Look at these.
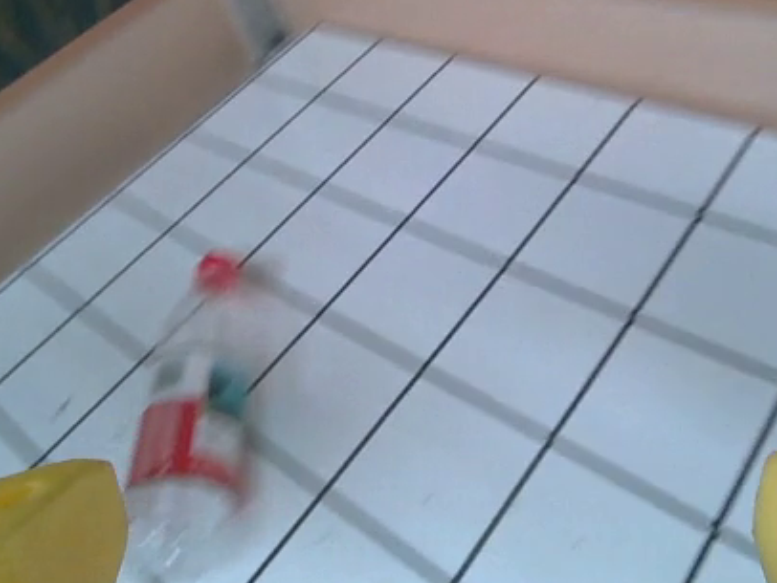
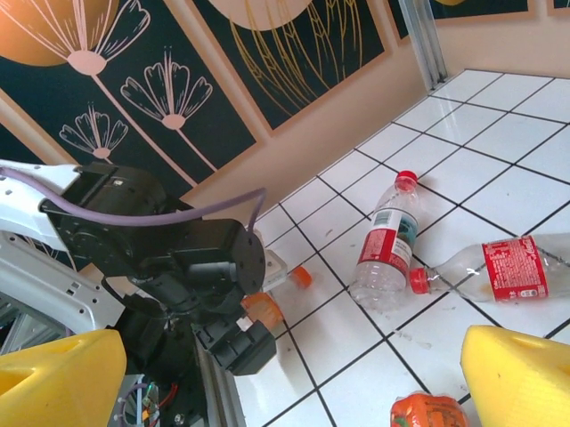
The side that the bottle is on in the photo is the right.
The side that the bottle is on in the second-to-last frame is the left.
